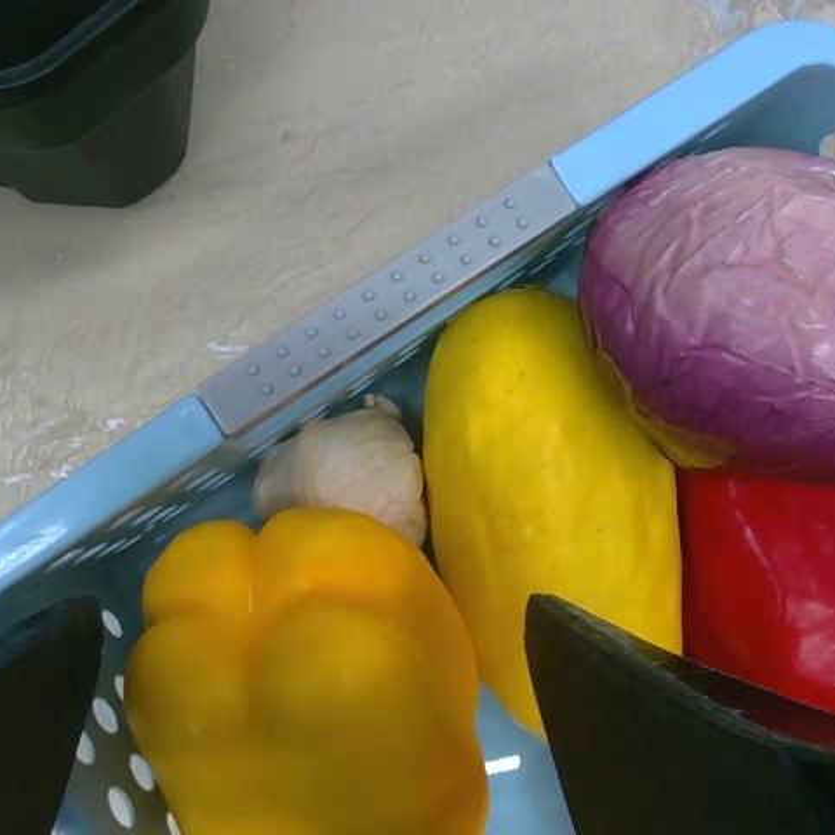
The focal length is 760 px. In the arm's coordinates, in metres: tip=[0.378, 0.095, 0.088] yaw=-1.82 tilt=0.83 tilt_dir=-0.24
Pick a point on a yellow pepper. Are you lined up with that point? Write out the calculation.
Yellow pepper: at (315, 698)
Where the gripper would land, going straight down: (305, 613)
Error right in the picture ~ 0.002 m
Error up in the picture ~ -0.011 m
Picture right, in the arm's axes = (cos(yaw), sin(yaw)) = (cos(-1.82), sin(-1.82)) = (-0.247, -0.969)
Picture up, in the arm's axes = (-sin(yaw), cos(yaw)) = (0.969, -0.247)
Move = error right * picture right + error up * picture up = 0.002 * (-0.247, -0.969) + (-0.011) * (0.969, -0.247) = (-0.011, 0.001) m
Goal = tip + move = (0.378, 0.095) + (-0.011, 0.001) = (0.367, 0.096) m
Distance to move = sqrt((-0.011)**2 + 0.001**2) = 0.011 m
Lined up (within 0.02 m)? 0.011 < 0.02, so yes
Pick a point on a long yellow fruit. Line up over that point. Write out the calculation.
Long yellow fruit: at (550, 489)
Where the gripper would land, going straight down: (305, 613)
Error right in the picture ~ 0.052 m
Error up in the picture ~ 0.024 m
Picture right, in the arm's axes = (cos(yaw), sin(yaw)) = (cos(-1.82), sin(-1.82)) = (-0.247, -0.969)
Picture up, in the arm's axes = (-sin(yaw), cos(yaw)) = (0.969, -0.247)
Move = error right * picture right + error up * picture up = 0.052 * (-0.247, -0.969) + 0.024 * (0.969, -0.247) = (0.010, -0.056) m
Goal = tip + move = (0.378, 0.095) + (0.010, -0.056) = (0.388, 0.039) m
Distance to move = sqrt(0.010**2 + (-0.056)**2) = 0.057 m
Lined up before the move (within 0.02 m)? 0.057 >= 0.02, so no
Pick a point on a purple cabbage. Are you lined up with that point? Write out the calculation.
Purple cabbage: at (804, 313)
Where the gripper would land, going straight down: (305, 613)
Error right in the picture ~ 0.077 m
Error up in the picture ~ 0.050 m
Picture right, in the arm's axes = (cos(yaw), sin(yaw)) = (cos(-1.82), sin(-1.82)) = (-0.247, -0.969)
Picture up, in the arm's axes = (-sin(yaw), cos(yaw)) = (0.969, -0.247)
Move = error right * picture right + error up * picture up = 0.077 * (-0.247, -0.969) + 0.050 * (0.969, -0.247) = (0.029, -0.087) m
Goal = tip + move = (0.378, 0.095) + (0.029, -0.087) = (0.407, 0.008) m
Distance to move = sqrt(0.029**2 + (-0.087)**2) = 0.092 m
Lined up (within 0.02 m)? 0.092 >= 0.02, so no
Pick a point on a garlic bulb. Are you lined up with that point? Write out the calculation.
Garlic bulb: at (341, 472)
Where the gripper would land, going straight down: (305, 613)
Error right in the picture ~ 0.007 m
Error up in the picture ~ 0.028 m
Picture right, in the arm's axes = (cos(yaw), sin(yaw)) = (cos(-1.82), sin(-1.82)) = (-0.247, -0.969)
Picture up, in the arm's axes = (-sin(yaw), cos(yaw)) = (0.969, -0.247)
Move = error right * picture right + error up * picture up = 0.007 * (-0.247, -0.969) + 0.028 * (0.969, -0.247) = (0.025, -0.014) m
Goal = tip + move = (0.378, 0.095) + (0.025, -0.014) = (0.403, 0.081) m
Distance to move = sqrt(0.025**2 + (-0.014)**2) = 0.029 m
Lined up (within 0.02 m)? 0.029 >= 0.02, so no
